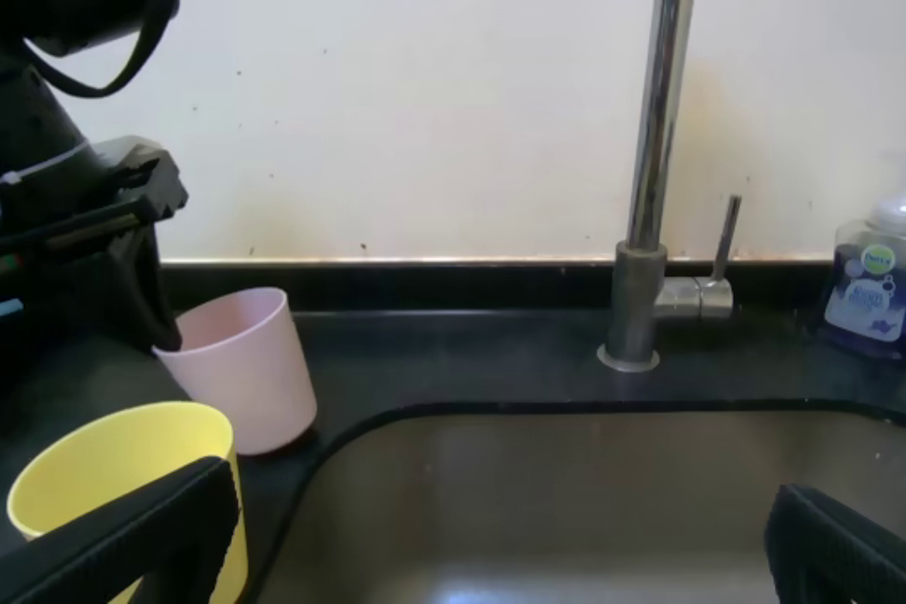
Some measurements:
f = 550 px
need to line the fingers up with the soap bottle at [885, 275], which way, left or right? right
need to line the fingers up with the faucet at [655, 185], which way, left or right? right
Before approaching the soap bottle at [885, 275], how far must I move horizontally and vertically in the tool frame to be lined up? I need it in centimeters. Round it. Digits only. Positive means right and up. 29, -10
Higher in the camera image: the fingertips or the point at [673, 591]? the fingertips
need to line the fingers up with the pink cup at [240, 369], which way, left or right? left
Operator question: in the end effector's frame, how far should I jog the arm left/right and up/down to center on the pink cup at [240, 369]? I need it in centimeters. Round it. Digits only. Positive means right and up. -14, -9
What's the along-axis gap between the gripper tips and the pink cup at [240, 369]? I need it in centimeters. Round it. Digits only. 17
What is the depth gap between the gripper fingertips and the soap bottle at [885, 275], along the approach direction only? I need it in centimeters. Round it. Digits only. 32
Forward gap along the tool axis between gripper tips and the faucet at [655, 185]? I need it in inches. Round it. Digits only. 12
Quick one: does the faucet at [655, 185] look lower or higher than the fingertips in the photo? higher
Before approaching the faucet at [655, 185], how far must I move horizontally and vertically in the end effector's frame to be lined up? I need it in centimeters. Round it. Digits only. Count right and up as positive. 10, -3
